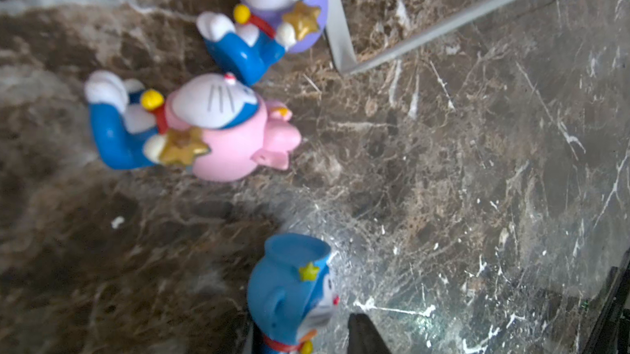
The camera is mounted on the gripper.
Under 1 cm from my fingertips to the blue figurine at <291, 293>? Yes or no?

no

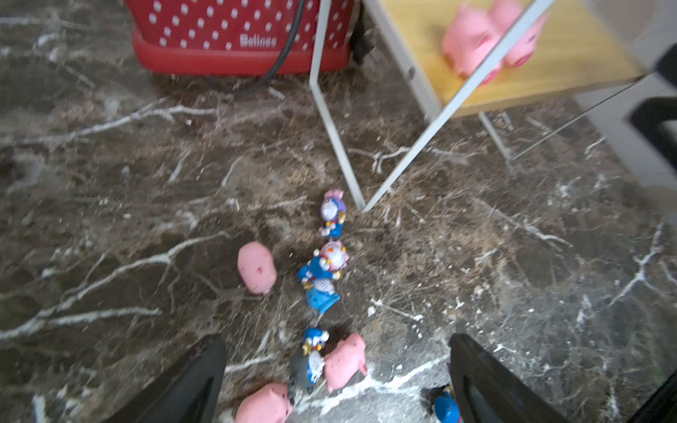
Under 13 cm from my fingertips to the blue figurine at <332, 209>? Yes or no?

no

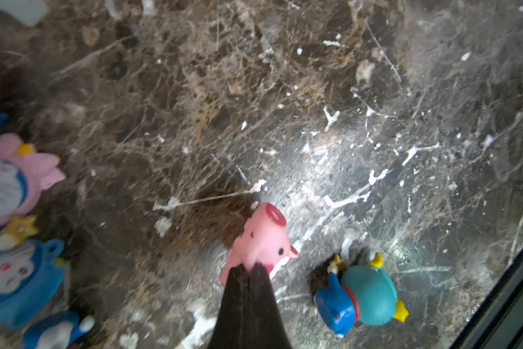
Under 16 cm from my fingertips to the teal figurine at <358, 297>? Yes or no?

yes

